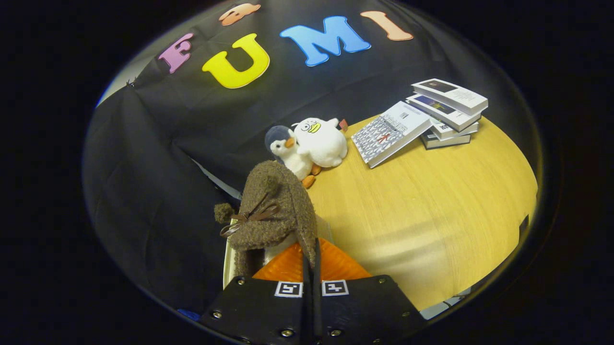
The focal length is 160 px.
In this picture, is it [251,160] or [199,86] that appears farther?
[251,160]

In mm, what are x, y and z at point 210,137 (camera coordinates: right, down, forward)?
(-570, -269, 730)

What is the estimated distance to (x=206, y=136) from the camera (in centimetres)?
72.2

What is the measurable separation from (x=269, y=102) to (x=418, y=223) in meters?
0.792

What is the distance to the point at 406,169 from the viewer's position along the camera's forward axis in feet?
1.250

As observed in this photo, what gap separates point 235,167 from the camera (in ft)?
2.949

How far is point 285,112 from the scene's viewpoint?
0.706m

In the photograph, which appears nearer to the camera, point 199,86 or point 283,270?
point 283,270

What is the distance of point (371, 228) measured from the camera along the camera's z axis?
34.4cm

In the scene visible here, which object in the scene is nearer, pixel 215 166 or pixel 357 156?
pixel 357 156

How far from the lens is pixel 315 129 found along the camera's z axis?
18.67 inches

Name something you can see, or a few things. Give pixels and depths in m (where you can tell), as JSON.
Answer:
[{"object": "dark brown bow", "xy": [249, 218]}, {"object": "small pompom", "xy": [222, 212]}, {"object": "brown fleece slipper", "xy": [273, 206]}, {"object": "round wooden table", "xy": [431, 211], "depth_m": 0.281}]

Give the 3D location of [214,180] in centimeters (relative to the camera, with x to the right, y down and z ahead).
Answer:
(-65.6, 1.3, 92.7)

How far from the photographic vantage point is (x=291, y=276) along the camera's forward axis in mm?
85

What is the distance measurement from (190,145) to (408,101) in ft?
3.723

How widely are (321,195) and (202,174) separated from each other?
799mm

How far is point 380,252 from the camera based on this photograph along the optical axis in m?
0.297

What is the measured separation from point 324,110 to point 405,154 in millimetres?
476
